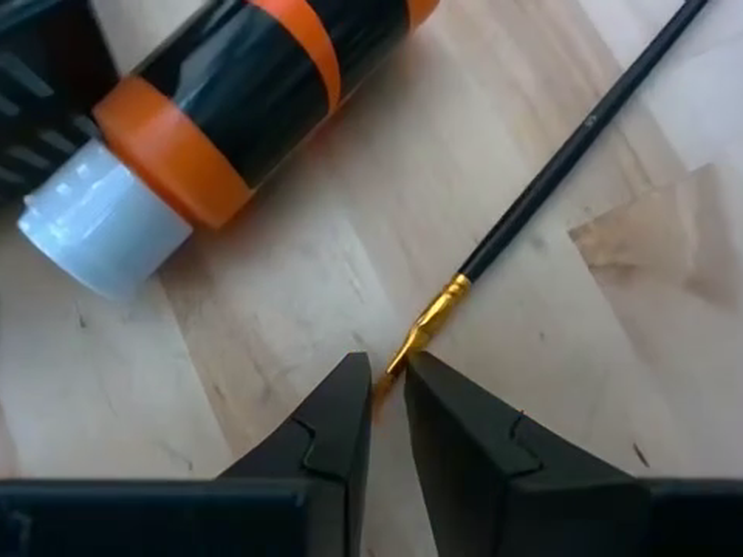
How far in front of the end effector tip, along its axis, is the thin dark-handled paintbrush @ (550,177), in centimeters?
1.9
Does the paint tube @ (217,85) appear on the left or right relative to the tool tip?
left
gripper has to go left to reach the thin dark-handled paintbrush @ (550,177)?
No
